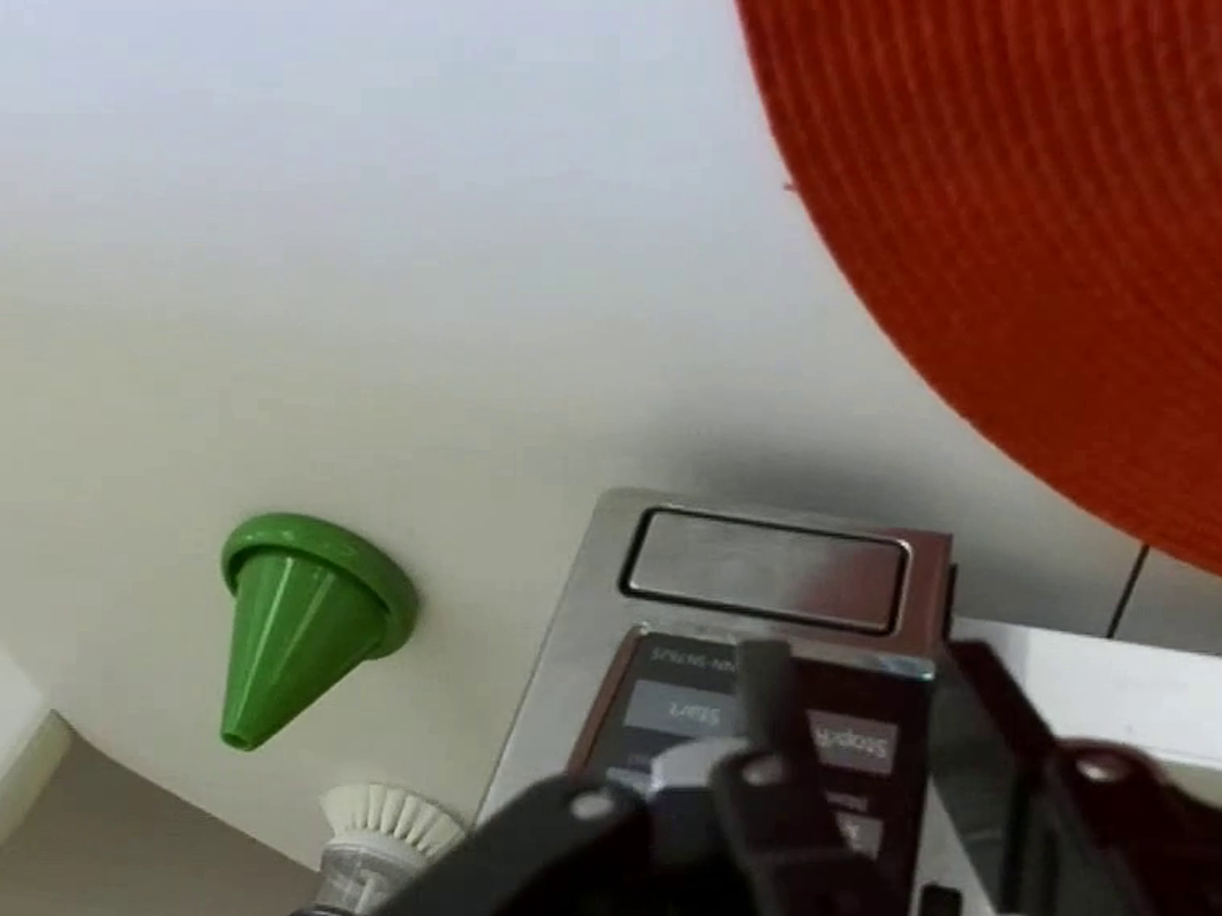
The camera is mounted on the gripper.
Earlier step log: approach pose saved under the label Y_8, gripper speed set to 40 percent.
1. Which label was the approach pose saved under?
The approach pose was saved under the label Y_8.
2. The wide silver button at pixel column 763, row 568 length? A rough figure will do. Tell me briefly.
Somewhere around 6 cm.
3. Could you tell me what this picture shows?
A tilted, nearly upside-down view shows a dark gripper in front of a silver microwave's control panel, with a green cone-shaped object, a pale-bristled brush and a large round red-orange ridged item on or near a white surface.
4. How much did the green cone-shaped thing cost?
I can't tell its price from the photo.
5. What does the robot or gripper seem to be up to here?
It seems to be working at the microwave, perhaps using its controls or door.
